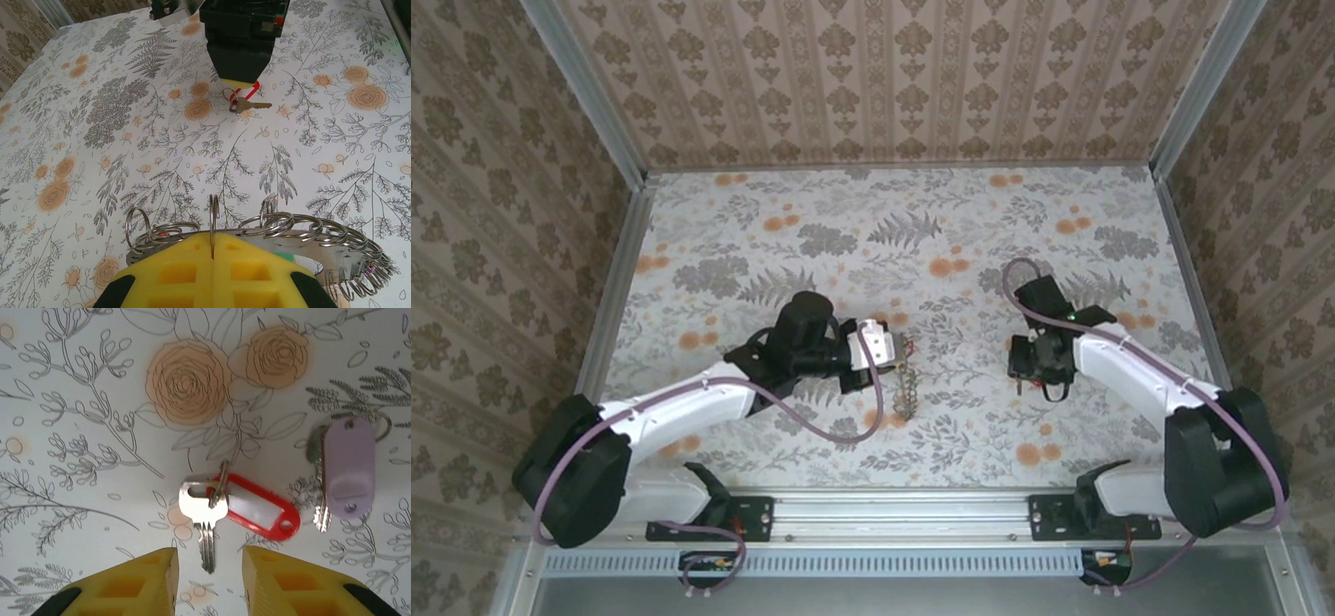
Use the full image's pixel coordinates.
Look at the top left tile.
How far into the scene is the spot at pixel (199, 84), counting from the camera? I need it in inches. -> About 14.6 inches.
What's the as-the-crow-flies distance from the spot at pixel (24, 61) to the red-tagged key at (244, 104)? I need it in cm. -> About 59.3 centimetres.
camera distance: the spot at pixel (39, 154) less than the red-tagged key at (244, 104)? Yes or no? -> No.
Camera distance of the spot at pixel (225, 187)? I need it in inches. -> It's roughly 10.4 inches from the lens.
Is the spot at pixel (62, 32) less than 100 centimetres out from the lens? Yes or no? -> Yes.
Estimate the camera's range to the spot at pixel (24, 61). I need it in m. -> Looks like 0.606 metres.
